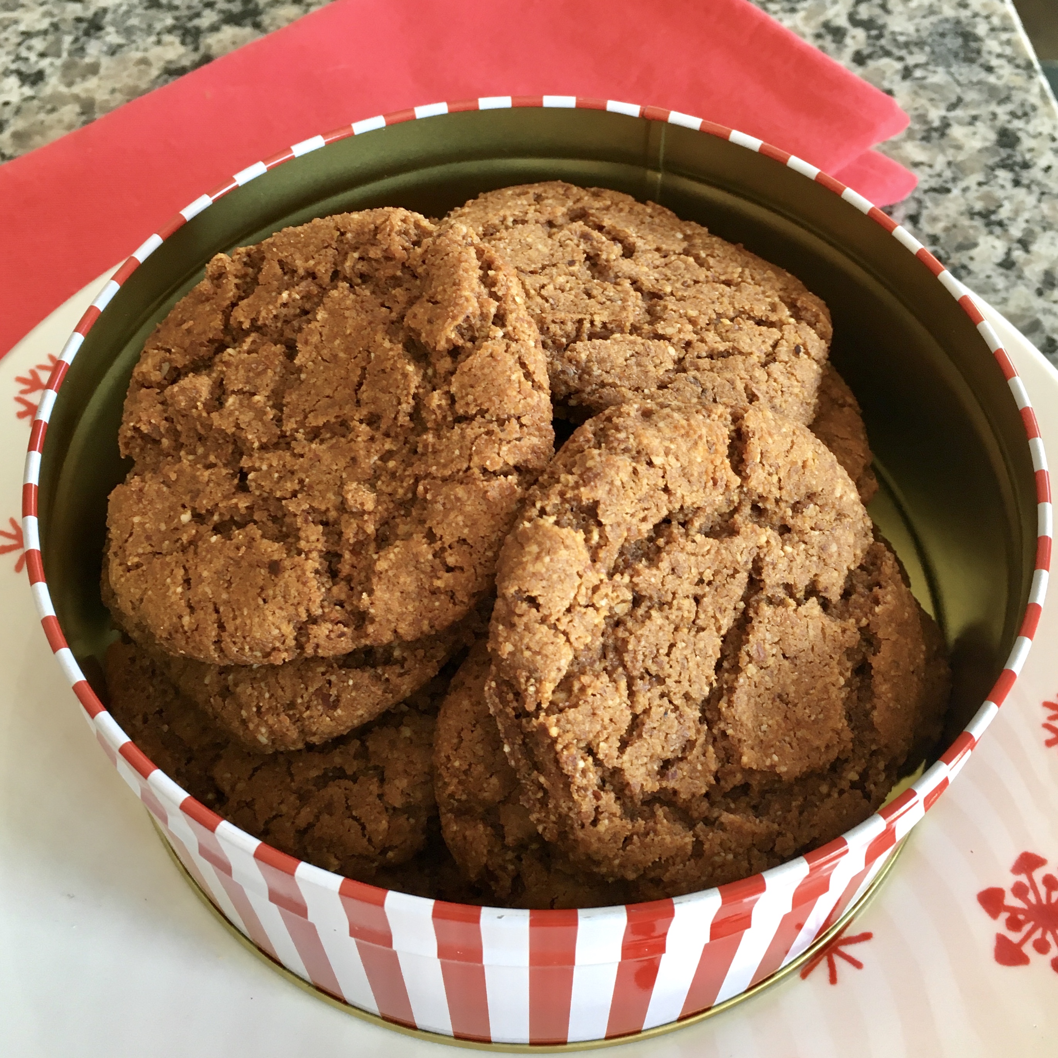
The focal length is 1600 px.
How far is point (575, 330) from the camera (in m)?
0.289
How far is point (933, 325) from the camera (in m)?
0.303
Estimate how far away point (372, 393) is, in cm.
27.5
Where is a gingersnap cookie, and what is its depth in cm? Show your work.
Position in the image: (697, 645)
Edges: (680, 891), (714, 408)
Apparent size = sqrt((714 - 680)**2 + (891 - 408)**2) = 484 px
True size ~ 7.9 cm
Distance = focal length * true size / apparent size = 1600 * 7.9 / 484 = 26.1 cm
